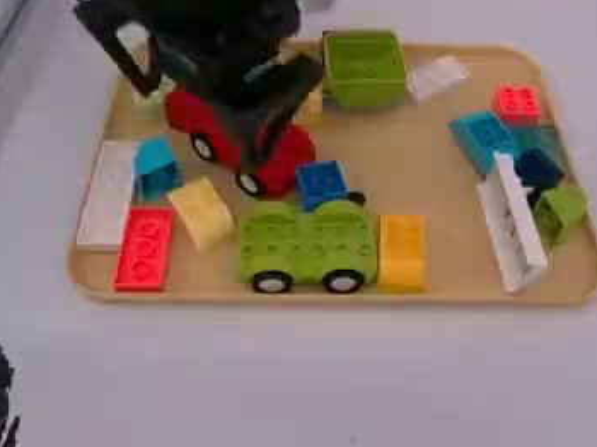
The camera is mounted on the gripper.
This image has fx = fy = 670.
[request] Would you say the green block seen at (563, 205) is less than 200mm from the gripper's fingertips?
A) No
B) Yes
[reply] A
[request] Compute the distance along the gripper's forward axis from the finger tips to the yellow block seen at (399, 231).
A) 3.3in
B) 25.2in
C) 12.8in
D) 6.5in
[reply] C
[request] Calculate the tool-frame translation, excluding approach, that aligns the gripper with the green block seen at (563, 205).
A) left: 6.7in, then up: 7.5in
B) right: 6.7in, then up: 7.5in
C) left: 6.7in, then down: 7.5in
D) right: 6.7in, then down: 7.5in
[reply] D
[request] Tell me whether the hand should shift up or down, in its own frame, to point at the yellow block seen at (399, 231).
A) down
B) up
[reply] A
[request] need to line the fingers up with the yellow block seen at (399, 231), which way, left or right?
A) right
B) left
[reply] A
